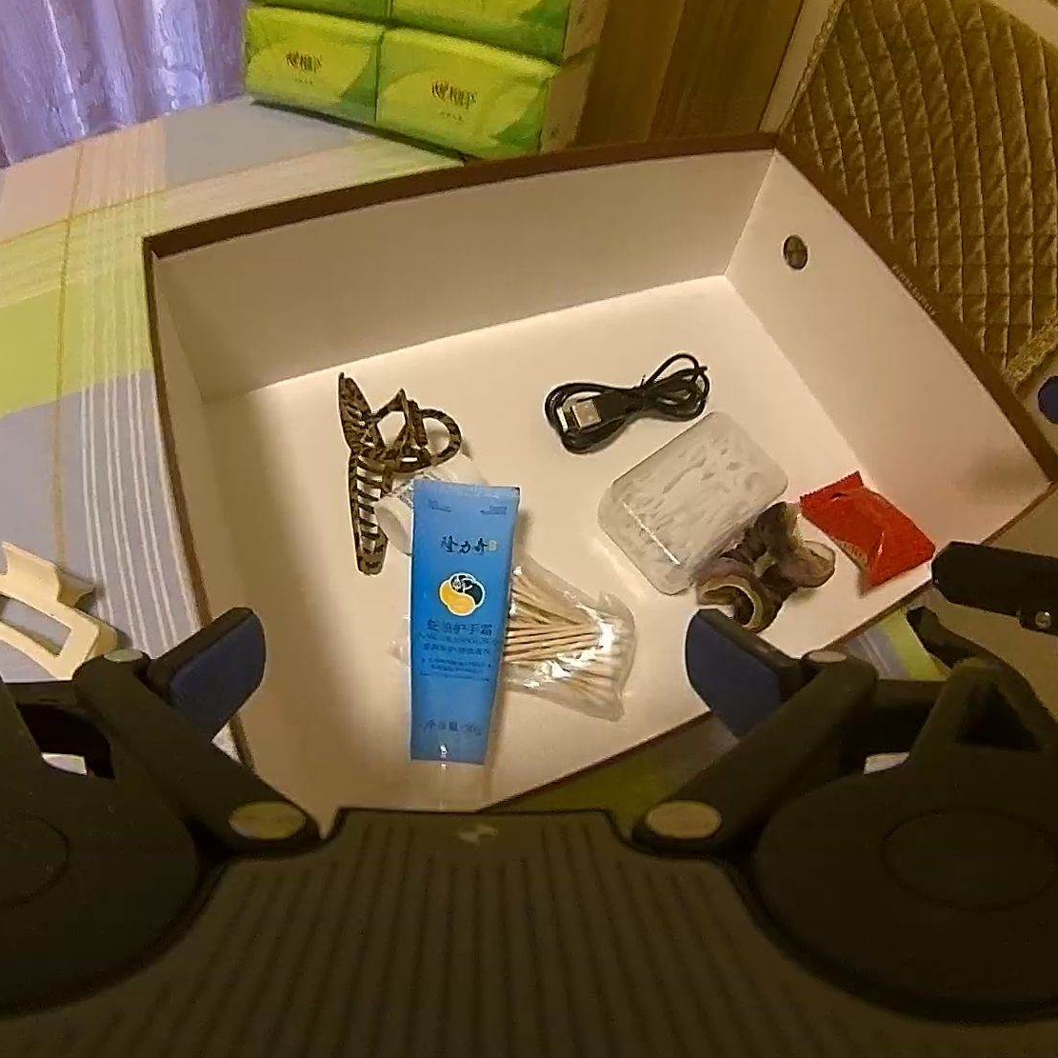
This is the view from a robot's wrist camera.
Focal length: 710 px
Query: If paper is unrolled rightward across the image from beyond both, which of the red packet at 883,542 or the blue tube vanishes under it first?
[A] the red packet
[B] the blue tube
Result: B
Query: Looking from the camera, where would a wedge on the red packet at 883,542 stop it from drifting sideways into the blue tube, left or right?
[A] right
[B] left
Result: B
